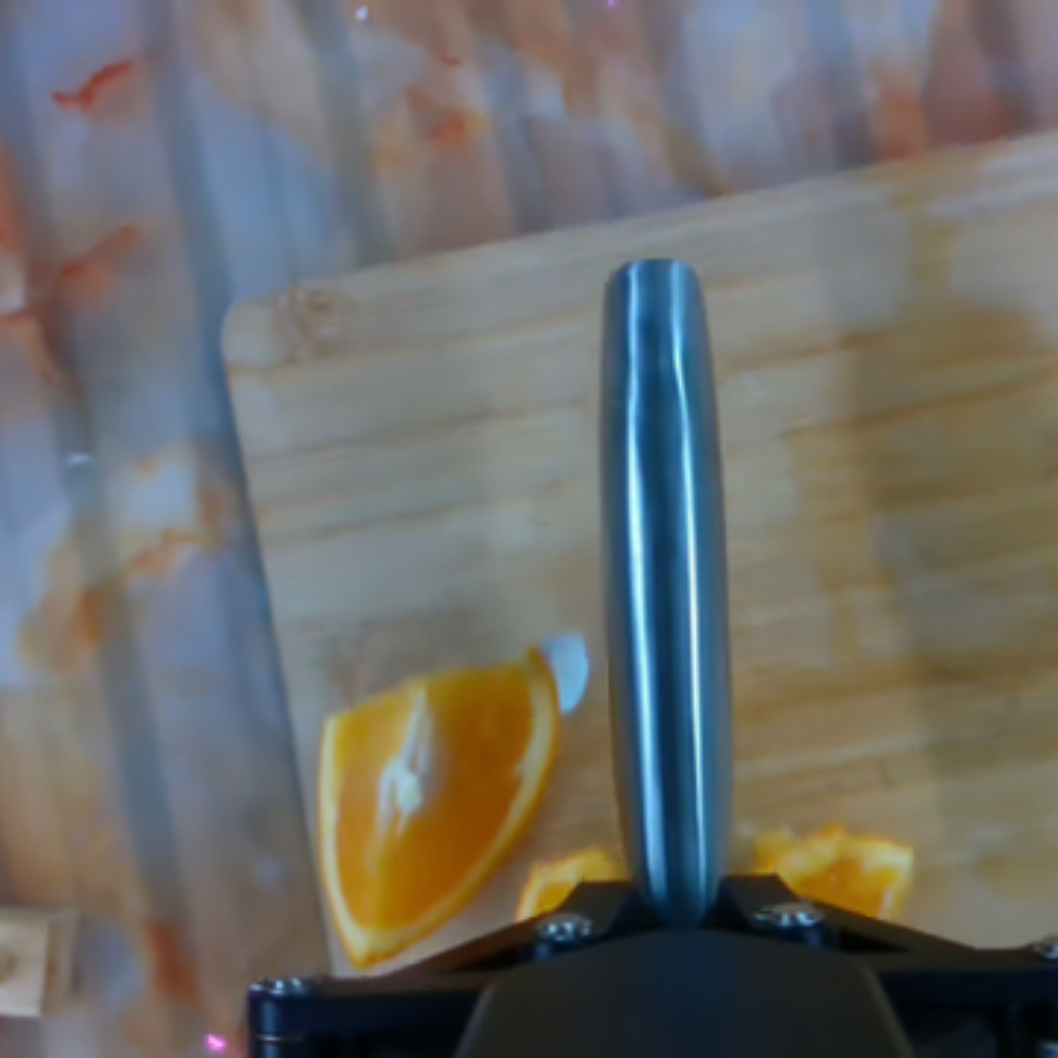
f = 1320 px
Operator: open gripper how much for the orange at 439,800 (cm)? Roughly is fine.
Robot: ~5 cm
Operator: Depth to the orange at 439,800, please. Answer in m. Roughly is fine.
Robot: ~0.27 m
